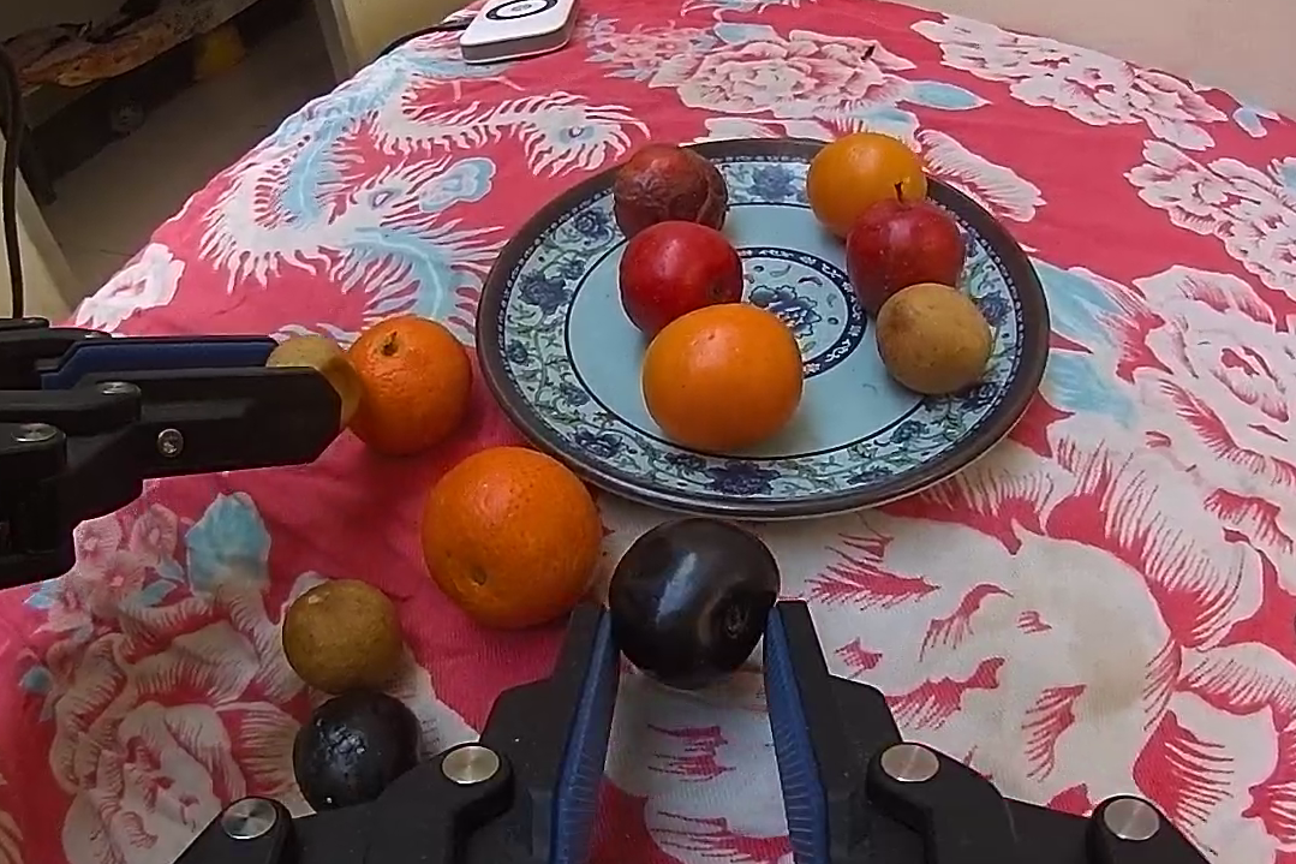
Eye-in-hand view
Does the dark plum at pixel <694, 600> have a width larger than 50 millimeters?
no

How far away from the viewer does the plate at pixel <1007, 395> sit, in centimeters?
16

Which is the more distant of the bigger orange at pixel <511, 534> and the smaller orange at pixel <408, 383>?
smaller orange

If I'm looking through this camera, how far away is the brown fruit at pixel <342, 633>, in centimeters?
13

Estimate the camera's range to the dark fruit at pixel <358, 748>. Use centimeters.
11

